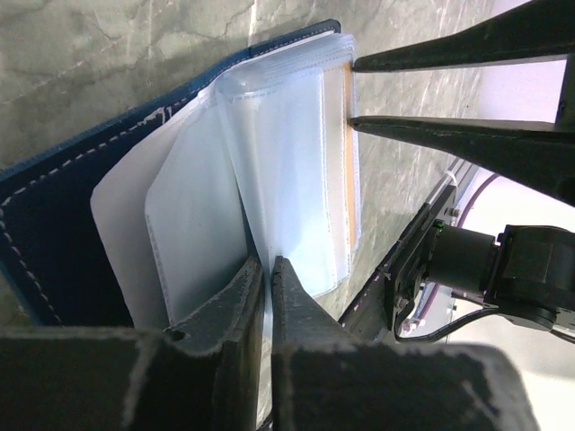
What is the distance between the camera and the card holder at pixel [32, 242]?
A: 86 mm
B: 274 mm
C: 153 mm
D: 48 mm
A
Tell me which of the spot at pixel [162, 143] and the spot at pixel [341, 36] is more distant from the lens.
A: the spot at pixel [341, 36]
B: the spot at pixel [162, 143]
A
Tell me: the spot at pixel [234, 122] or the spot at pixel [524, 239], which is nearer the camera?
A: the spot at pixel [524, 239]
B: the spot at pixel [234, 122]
B
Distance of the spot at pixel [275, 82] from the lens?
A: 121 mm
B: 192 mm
A
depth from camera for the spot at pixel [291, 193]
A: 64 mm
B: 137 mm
B
